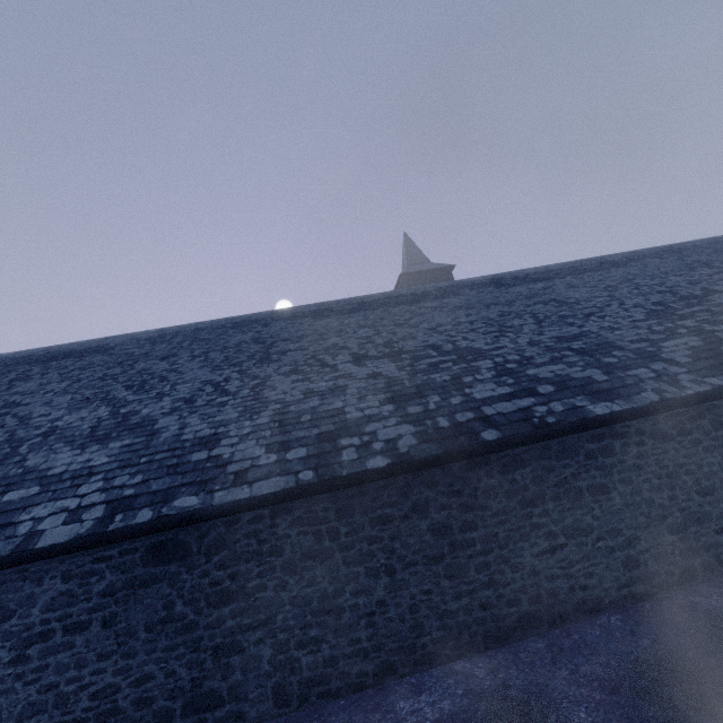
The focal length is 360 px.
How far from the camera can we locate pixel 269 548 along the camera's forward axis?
5523 mm

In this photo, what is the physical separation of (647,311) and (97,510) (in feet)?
44.5

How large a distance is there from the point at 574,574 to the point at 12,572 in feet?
27.7

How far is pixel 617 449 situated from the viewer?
21.0 ft

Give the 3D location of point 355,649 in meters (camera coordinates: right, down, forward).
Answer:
(-0.09, 4.17, 5.24)

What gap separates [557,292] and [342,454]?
34.5ft

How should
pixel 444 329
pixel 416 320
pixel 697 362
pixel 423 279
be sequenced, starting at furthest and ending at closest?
pixel 423 279 > pixel 416 320 > pixel 444 329 > pixel 697 362

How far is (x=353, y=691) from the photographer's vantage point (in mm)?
5094

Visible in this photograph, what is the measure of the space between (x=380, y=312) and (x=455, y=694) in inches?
399

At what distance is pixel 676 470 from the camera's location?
6.38 meters

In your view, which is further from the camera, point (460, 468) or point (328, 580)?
point (460, 468)

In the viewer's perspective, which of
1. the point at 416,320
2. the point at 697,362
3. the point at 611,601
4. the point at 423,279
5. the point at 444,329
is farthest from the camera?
the point at 423,279

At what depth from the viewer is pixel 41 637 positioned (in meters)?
4.99

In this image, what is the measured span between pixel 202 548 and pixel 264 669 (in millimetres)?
1869

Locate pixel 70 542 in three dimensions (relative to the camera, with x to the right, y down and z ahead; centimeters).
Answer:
(-416, 259, 517)

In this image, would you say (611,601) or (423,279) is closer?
(611,601)

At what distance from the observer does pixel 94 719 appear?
4789mm

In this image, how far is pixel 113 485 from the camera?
612 cm

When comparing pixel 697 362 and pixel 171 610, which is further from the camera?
pixel 697 362

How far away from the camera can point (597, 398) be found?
6.84 m

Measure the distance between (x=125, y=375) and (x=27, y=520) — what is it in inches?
191

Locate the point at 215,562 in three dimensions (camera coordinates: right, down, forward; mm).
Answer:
(-2191, 3003, 5414)

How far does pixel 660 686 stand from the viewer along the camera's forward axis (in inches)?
139
